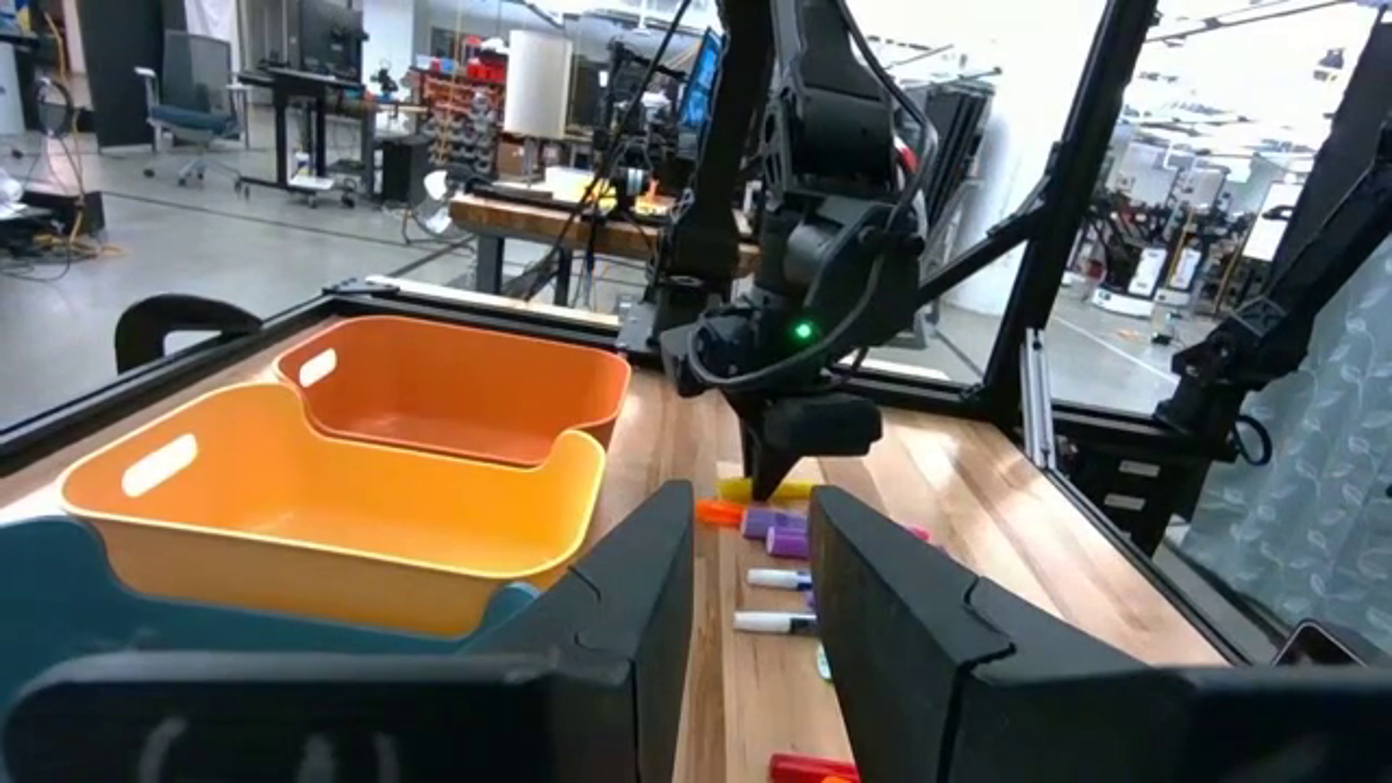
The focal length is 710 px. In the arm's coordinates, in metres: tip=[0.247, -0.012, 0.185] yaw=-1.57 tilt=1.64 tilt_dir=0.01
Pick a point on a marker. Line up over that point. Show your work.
Marker: pixel (751, 620)
Spot straight below the gripper: below the picture
Error right in the picture ≈ 0.049 m
Error up in the picture ≈ 0.253 m
Picture right, in the arm's axes = (cos(yaw), sin(yaw)) = (cos(-1.57), sin(-1.57)) = (0.001, -1.000)
Picture up, in the arm's axes = (-sin(yaw), cos(yaw)) = (1.000, 0.001)
Move = error right × picture right + error up × picture up = 0.049 × (0.001, -1.000) + 0.253 × (1.000, 0.001) = (0.253, -0.049) m
Goal = tip + move = (0.247, -0.012) + (0.253, -0.049) = (0.500, -0.061) m
Length of the move = √(0.253² + (-0.049)²) = 0.258 m
Lined up to begin with (within 0.02 m)? 0.258 ≥ 0.02, so no
